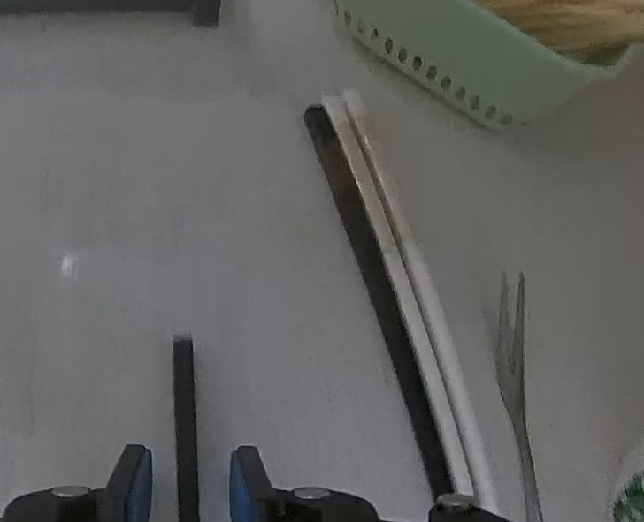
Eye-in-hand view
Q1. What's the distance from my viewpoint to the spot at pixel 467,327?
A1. 8.8 in

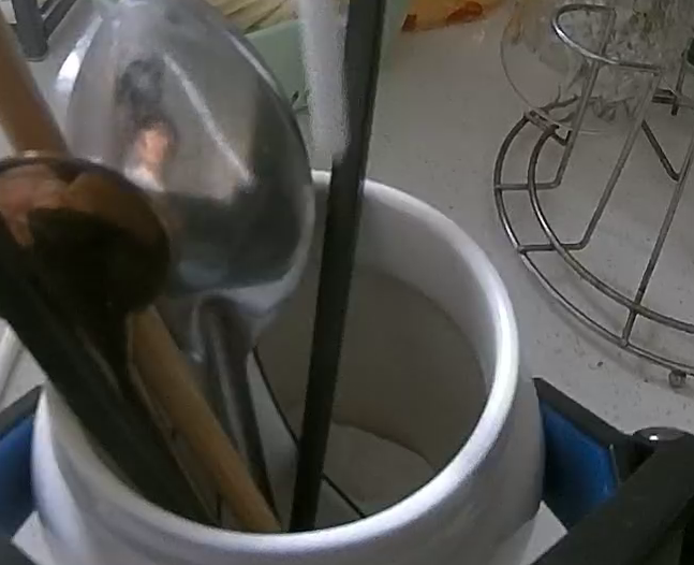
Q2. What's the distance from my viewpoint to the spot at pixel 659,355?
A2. 10.2 in

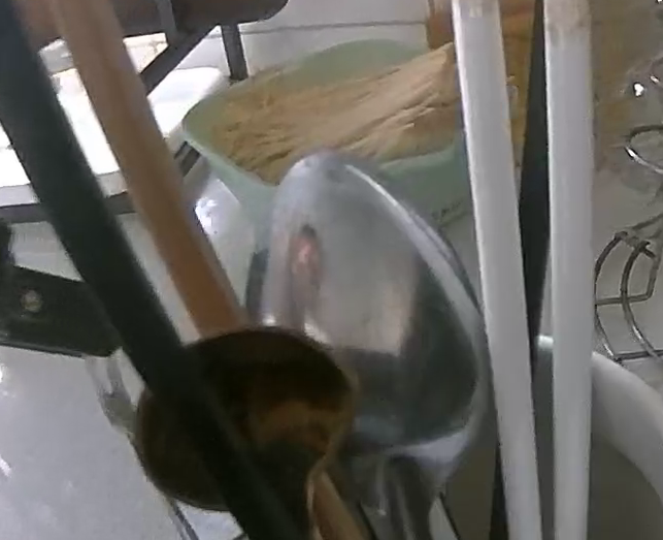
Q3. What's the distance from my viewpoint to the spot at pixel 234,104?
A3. 15.7 in

